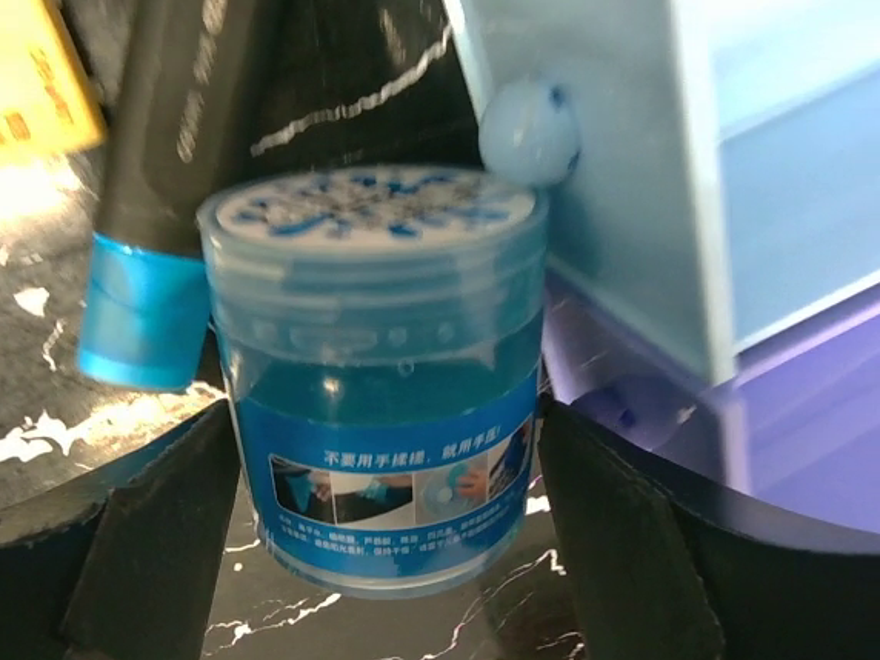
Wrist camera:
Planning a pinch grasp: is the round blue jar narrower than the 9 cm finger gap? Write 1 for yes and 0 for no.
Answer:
1
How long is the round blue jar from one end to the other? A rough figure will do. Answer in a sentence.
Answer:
At its longest, the round blue jar measures roughly 9 cm.
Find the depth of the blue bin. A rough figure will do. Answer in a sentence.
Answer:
In camera coordinates, the blue bin has a depth of 8 cm.
